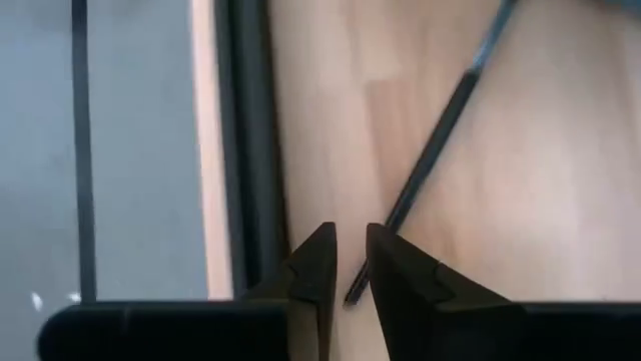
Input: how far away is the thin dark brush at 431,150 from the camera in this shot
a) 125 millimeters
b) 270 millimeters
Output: a)
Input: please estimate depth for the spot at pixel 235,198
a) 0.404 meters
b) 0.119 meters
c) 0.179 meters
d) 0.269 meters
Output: b)
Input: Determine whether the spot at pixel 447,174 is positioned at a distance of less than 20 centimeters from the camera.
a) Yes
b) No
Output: a)
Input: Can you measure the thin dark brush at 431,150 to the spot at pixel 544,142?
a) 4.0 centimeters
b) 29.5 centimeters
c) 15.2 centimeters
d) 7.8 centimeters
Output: a)
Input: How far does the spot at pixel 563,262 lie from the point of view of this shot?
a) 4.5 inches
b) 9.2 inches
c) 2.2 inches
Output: a)
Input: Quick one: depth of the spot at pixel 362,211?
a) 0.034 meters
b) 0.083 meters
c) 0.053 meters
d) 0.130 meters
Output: d)
